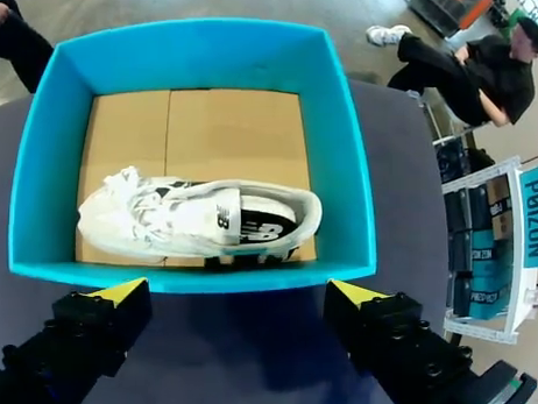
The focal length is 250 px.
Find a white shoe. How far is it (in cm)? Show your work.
Location: (199, 219)
Endpoints: (194, 257), (204, 182)
Size in pixels = √((204 - 194)² + (257 - 182)²) = 76 px
True size ≈ 7.4 cm
Depth = focal length × true size / size in pixels = 250 × 7.4 / 76 = 24.3 cm
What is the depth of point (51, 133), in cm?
24.5
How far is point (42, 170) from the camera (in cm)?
23.0
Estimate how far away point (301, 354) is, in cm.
29.9
